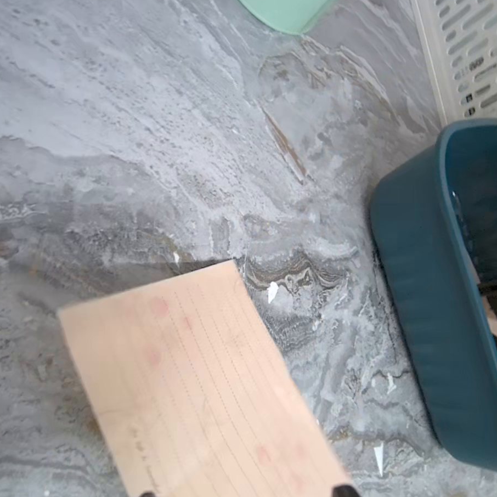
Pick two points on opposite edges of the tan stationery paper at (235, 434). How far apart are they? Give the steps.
Real span ≈ 10.3 cm
Edge pixels: (126, 489), (304, 401)
Apparent span = sqrt((304 - 126)^2 + (489 - 401)^2) = 199 px
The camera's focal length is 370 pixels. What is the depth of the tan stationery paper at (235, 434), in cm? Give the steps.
Depth = focal length * real span / apparent span = 370 * 10.3 / 199 = 19.2 cm
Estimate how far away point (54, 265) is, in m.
0.156
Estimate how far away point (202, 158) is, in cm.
20.5
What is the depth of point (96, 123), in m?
0.175
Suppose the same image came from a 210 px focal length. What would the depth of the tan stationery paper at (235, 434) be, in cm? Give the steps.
Depth = focal length * real span / apparent span = 210 * 10.3 / 199 = 10.9 cm
